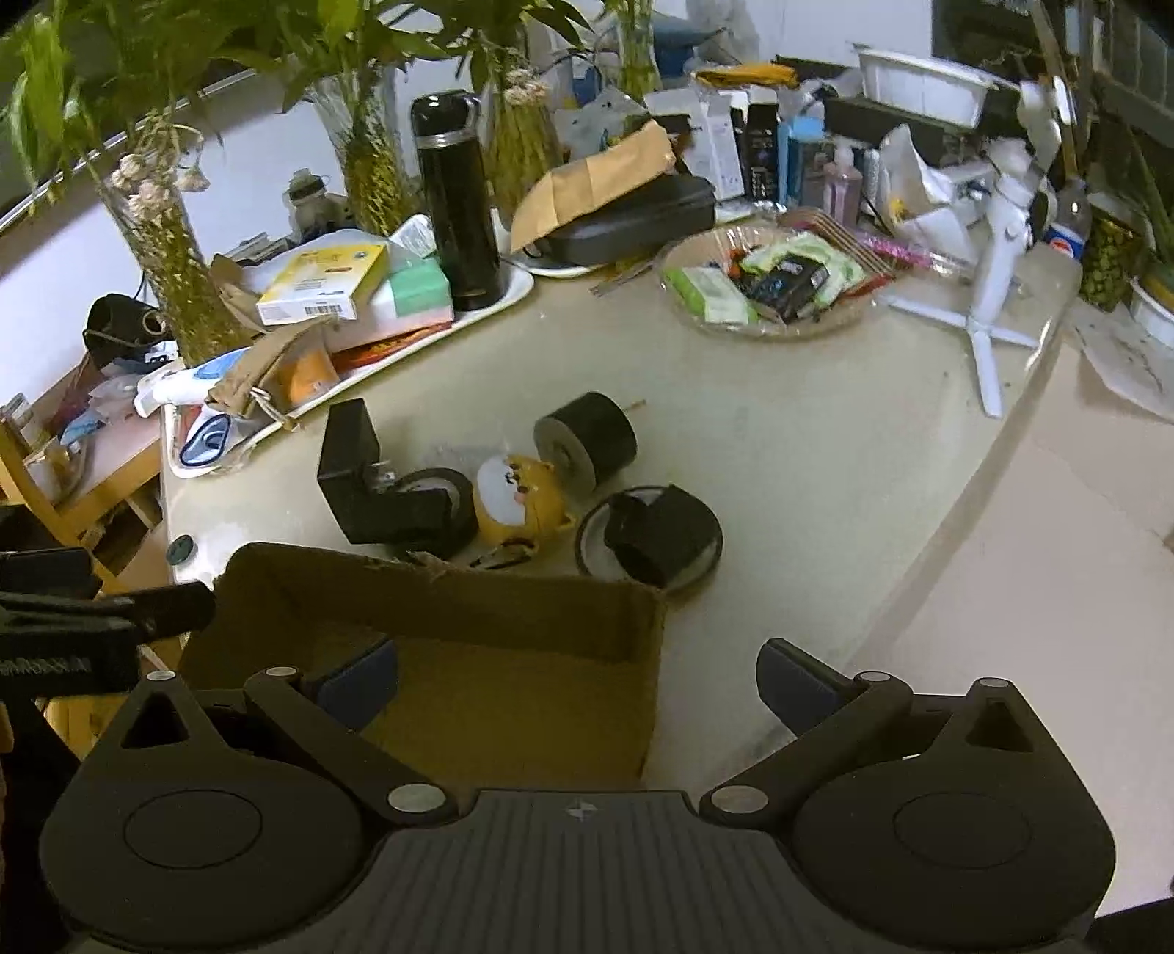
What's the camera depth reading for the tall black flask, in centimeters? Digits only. 42.3
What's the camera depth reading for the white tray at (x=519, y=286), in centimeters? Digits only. 56.4
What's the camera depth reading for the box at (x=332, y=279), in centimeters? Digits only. 45.5
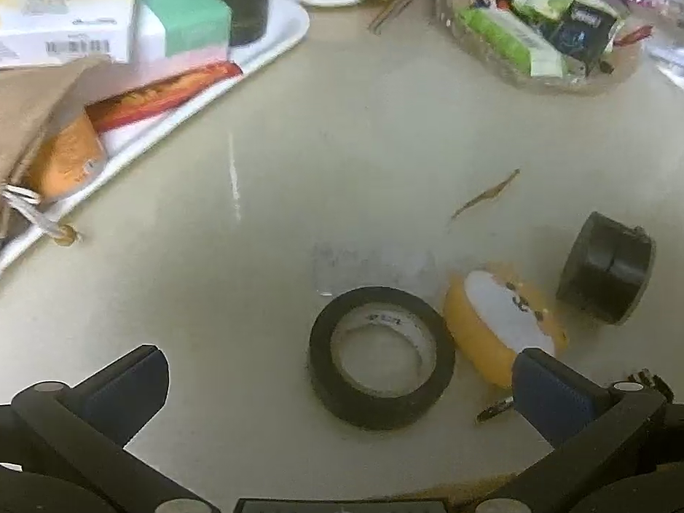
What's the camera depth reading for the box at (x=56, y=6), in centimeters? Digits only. 28.0
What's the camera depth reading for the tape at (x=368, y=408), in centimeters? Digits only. 23.9
